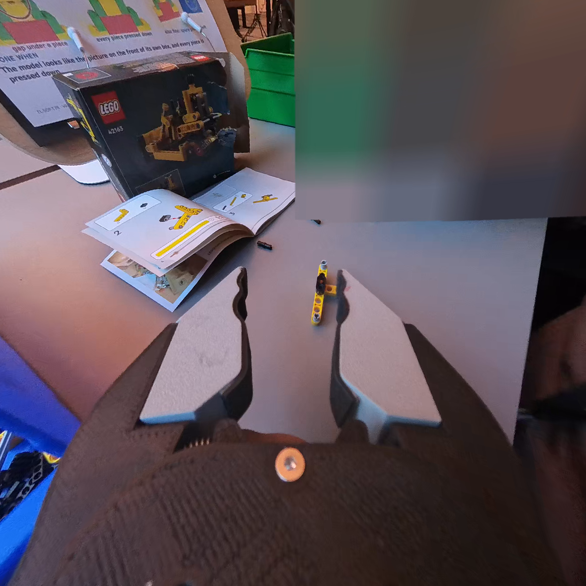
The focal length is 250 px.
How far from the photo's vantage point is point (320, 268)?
0.705 feet

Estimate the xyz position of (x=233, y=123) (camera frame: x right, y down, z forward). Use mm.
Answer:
(-81, -232, 335)

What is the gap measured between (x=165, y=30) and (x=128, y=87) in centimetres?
17.3

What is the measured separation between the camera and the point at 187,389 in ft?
0.224

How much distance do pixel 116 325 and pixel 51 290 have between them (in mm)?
81

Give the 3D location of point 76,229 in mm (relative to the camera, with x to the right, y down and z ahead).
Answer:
(-239, -70, 272)

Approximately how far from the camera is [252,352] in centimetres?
18.8

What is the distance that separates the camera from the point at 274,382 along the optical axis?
0.174m

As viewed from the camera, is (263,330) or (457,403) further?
(263,330)

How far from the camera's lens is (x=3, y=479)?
0.434ft

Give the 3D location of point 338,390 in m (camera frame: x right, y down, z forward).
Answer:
(0.013, 0.029, 0.073)

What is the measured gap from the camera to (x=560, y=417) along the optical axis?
162 mm

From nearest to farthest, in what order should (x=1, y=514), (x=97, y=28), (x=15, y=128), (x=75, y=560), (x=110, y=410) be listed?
(x=75, y=560), (x=110, y=410), (x=1, y=514), (x=15, y=128), (x=97, y=28)

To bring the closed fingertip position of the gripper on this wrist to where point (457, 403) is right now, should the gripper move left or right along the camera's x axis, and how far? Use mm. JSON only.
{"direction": "right", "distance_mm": 44}

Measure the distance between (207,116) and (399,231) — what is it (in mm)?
253

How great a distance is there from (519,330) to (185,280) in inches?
11.32

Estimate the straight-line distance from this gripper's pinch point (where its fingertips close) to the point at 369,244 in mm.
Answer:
147

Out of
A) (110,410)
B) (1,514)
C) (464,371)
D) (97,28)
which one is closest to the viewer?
(110,410)

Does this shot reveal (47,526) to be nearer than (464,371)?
Yes

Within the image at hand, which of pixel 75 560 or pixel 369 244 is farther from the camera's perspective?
pixel 369 244

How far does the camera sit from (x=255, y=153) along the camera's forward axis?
0.398m

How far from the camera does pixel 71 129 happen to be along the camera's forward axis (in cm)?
24.5

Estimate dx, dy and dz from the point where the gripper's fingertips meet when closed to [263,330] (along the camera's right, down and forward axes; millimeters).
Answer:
(-24, 46, 47)

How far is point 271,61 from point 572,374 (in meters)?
0.543

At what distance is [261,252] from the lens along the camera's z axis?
25.6 cm

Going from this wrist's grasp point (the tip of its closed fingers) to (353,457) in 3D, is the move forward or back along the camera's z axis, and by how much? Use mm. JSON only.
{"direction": "back", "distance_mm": 101}

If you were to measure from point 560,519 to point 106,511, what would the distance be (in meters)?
0.224
